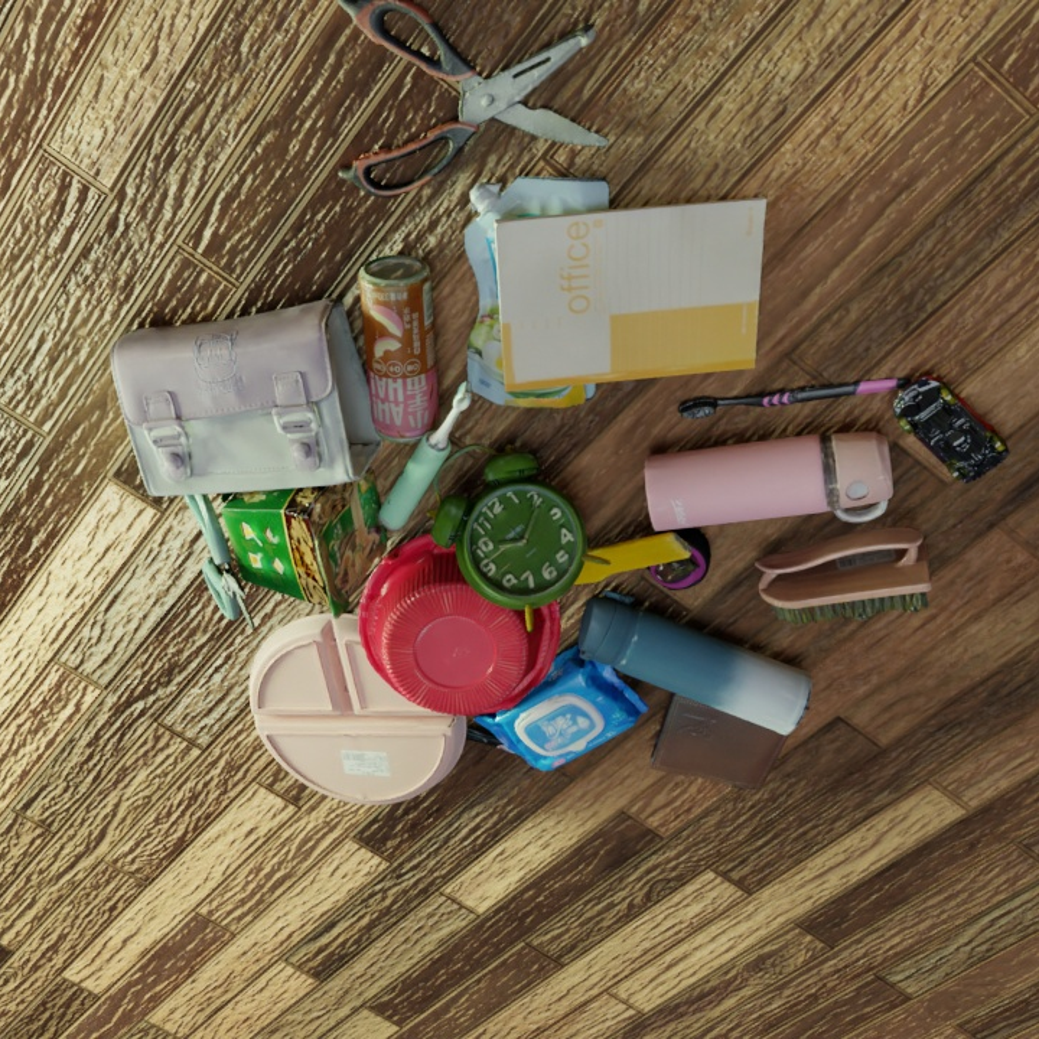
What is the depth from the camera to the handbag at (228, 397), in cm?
110.9
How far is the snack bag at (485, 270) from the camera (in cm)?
104.9
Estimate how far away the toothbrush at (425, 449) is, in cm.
111.0
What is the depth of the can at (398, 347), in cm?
108.1
